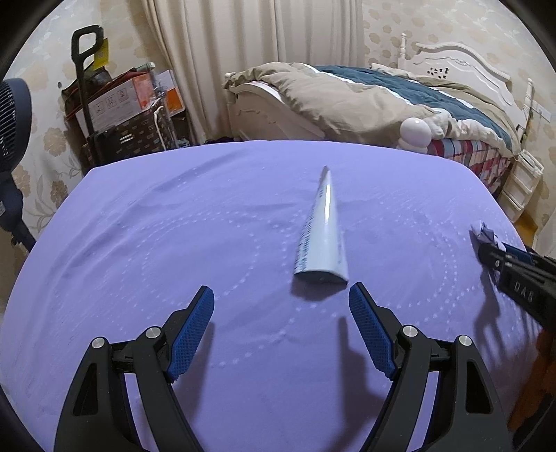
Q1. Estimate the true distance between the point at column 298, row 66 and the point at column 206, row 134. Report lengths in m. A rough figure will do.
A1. 1.11 meters.

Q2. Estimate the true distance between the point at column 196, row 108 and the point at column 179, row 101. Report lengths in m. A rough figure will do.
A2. 0.26 meters.

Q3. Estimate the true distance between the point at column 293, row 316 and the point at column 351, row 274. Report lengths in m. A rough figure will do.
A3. 0.05 meters.

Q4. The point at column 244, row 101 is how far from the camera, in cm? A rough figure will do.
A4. 109 centimeters.

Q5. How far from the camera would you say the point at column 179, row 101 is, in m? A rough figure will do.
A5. 1.20 meters.

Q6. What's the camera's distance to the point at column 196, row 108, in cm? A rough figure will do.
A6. 145 centimeters.

